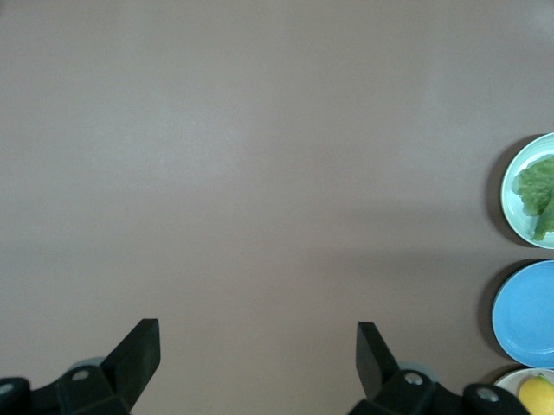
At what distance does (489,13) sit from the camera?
1.820 feet

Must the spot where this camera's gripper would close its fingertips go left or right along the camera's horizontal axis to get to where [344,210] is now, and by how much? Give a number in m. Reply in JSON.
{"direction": "right", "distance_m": 0.124}

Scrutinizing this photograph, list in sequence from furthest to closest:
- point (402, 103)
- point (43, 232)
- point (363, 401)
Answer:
point (43, 232)
point (402, 103)
point (363, 401)

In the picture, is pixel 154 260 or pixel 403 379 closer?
pixel 403 379

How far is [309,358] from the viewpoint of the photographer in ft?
2.061

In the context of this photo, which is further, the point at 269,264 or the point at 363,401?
the point at 269,264

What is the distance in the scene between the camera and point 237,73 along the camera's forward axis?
574mm

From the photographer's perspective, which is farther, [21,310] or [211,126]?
[21,310]

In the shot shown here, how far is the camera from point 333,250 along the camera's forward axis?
605 millimetres

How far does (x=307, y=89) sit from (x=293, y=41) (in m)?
0.084

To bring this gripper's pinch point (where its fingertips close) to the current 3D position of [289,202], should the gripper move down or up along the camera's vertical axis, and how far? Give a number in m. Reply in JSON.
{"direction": "up", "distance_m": 0.077}

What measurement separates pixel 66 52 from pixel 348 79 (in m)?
0.490

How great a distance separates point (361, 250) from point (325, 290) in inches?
3.88

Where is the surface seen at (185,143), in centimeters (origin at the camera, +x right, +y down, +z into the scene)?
(-16.5, -11.8, 58.9)

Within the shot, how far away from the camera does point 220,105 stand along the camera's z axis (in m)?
0.581

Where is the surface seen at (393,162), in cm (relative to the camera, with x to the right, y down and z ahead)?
(19.9, -8.4, 58.5)

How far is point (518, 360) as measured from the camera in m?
0.598

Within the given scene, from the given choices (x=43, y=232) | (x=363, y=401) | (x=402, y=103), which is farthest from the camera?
(x=43, y=232)

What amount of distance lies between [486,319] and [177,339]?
0.574 meters

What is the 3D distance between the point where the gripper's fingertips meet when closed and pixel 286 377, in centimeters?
53.4

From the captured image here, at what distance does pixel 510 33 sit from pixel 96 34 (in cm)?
70.2

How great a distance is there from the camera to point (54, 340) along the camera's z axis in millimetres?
636

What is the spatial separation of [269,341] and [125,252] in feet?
1.024

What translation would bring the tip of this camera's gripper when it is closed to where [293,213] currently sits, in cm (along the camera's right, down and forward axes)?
(3.5, -5.7, 43.5)

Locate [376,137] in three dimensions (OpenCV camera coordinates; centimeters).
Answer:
(16.9, -12.9, 58.1)

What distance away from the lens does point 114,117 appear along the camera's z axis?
0.587 m

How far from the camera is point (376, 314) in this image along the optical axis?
616 mm
